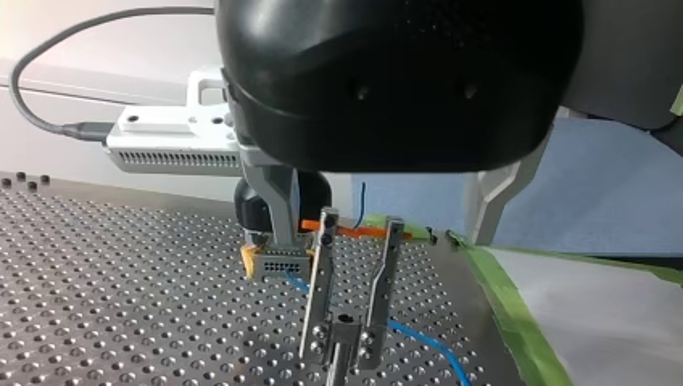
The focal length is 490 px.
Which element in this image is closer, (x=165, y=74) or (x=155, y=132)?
(x=155, y=132)

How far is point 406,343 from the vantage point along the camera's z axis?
1.324 feet

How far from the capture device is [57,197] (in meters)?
0.579

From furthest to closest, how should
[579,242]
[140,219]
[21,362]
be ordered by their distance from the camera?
[579,242], [140,219], [21,362]

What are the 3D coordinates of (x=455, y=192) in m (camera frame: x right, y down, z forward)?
(0.180, -0.027, 0.816)

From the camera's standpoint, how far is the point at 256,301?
430 mm

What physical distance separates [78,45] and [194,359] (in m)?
1.060

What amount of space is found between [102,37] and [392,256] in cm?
118.9

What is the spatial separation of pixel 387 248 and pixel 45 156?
111.7cm

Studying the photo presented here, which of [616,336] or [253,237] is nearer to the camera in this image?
[253,237]

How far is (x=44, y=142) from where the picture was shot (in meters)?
1.057

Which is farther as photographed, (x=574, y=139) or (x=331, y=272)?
(x=574, y=139)

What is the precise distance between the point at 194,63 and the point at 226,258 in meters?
0.794

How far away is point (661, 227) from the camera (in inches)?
29.75

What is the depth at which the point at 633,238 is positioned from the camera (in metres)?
0.732

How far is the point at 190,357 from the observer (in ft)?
1.133

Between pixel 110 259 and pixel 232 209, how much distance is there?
7.46 inches

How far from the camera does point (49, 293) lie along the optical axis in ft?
1.286

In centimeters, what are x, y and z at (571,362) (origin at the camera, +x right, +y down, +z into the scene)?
(19.2, 13.2, 42.1)

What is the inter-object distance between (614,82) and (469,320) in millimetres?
866

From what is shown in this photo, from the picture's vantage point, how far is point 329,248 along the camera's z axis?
0.587 feet

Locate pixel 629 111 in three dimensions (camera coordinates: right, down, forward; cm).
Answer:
(61.3, -21.0, 106.8)

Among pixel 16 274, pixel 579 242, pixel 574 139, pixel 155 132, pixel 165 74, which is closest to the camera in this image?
pixel 155 132
